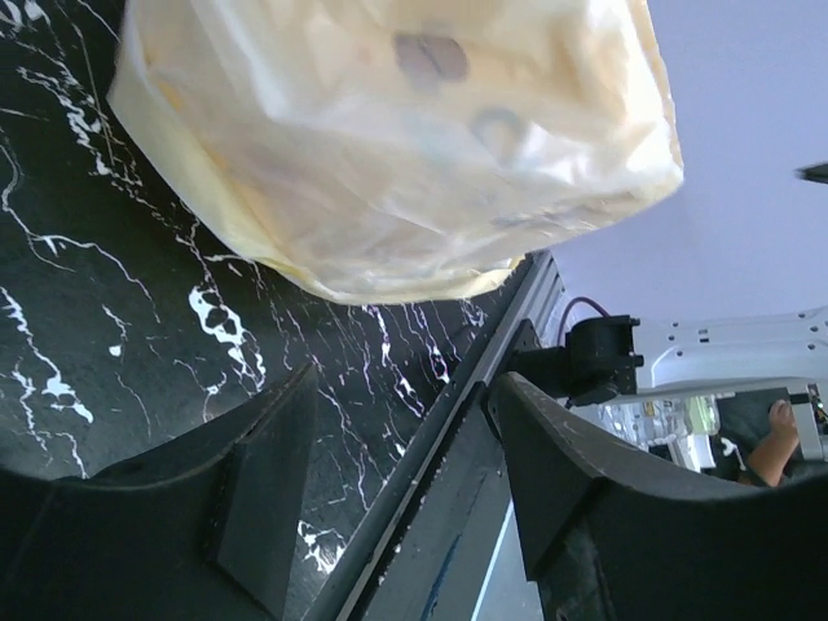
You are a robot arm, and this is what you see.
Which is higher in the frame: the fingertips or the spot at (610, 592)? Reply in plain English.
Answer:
The fingertips are higher in the frame.
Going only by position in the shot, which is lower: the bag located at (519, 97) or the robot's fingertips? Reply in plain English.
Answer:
The robot's fingertips are lower in the shot.
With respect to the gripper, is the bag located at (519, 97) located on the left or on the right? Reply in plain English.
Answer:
Should be right.
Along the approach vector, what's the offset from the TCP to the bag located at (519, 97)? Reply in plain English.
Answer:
12.5 centimetres or so.
